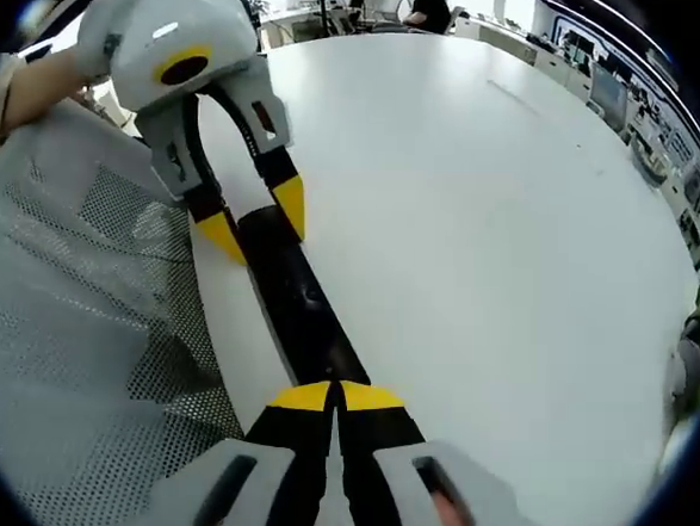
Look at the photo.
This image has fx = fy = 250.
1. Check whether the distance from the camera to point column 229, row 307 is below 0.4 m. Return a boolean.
true
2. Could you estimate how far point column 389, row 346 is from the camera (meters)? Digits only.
0.148
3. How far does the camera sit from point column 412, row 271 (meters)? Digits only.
0.171
